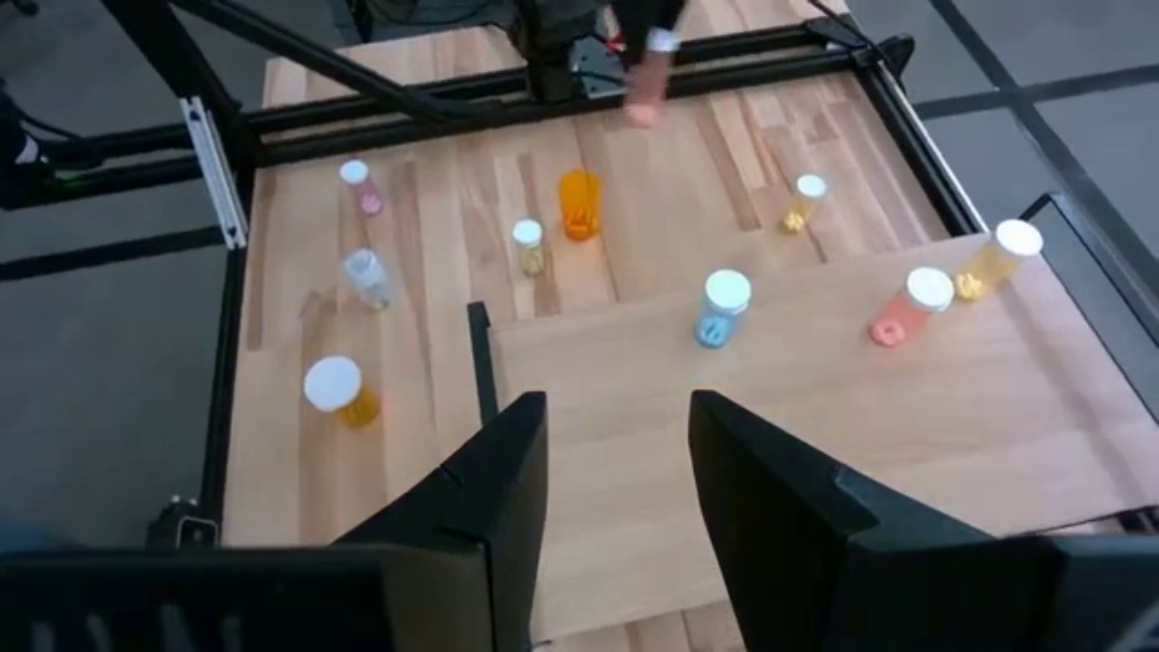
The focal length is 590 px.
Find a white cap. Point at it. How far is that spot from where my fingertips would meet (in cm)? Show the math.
Where the fingertips would meet: at (633, 422), depth ≈ 10.9 cm
White cap: at (332, 386), depth ≈ 48.1 cm
Ahead = object depth - fingertip depth = 48.1 - 10.9 = 37.2 cm
Right of the fingertips ≈ -21.0 cm
Down from the fingertips ≈ 3.5 cm
Straight-line distance = √(ahead² + right² + down²) = √(37.2² + (-21.0)² + 3.5²) = 42.9 cm
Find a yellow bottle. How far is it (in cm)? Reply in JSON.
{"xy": [1011, 245], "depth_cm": 35.2}
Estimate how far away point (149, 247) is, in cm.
157.5
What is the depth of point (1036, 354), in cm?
38.3
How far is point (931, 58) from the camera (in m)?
1.94
